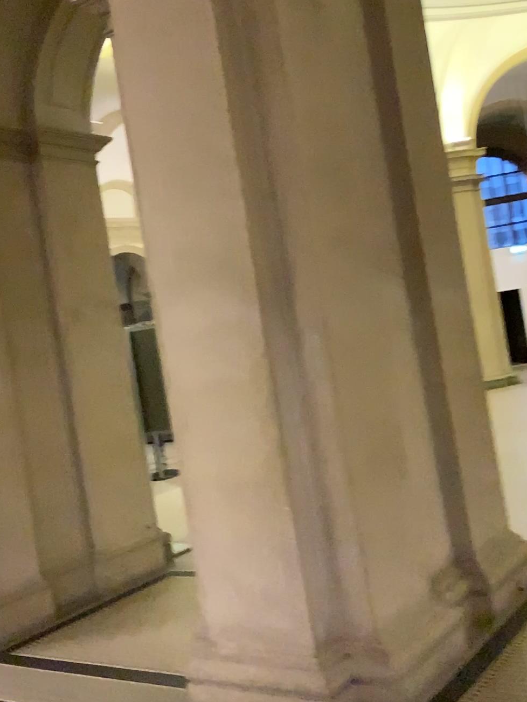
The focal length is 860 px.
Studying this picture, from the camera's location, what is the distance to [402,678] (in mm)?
3393

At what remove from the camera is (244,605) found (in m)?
3.56

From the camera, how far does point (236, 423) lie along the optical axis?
3.50 metres

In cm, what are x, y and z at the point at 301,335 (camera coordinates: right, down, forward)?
(15, -6, 346)

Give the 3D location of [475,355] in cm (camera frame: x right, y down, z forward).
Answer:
(119, 2, 488)

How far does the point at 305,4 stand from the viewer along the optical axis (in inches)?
145

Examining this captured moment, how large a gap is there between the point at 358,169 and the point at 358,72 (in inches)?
21.9

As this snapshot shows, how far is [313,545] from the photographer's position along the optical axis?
137 inches

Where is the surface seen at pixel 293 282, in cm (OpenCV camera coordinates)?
(12, -28, 346)

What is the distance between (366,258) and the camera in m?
3.79

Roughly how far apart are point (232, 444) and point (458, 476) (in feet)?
4.72

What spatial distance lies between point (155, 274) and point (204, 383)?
0.52m

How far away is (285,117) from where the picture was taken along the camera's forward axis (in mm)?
3462

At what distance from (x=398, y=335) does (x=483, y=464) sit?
97cm

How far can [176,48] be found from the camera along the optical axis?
11.5 feet

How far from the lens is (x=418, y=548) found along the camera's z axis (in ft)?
13.0

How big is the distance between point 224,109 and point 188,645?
269 cm
